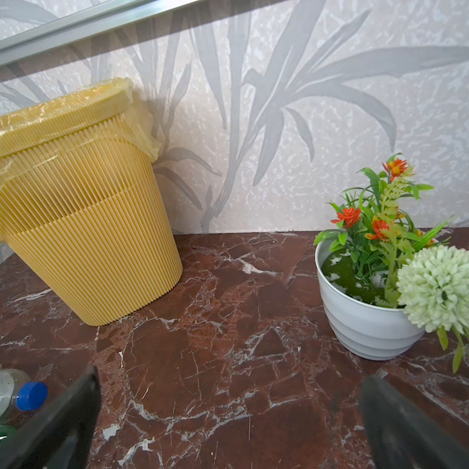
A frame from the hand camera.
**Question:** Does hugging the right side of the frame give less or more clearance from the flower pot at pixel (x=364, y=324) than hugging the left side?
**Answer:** Less

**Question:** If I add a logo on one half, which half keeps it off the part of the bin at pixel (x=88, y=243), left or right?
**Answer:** Right

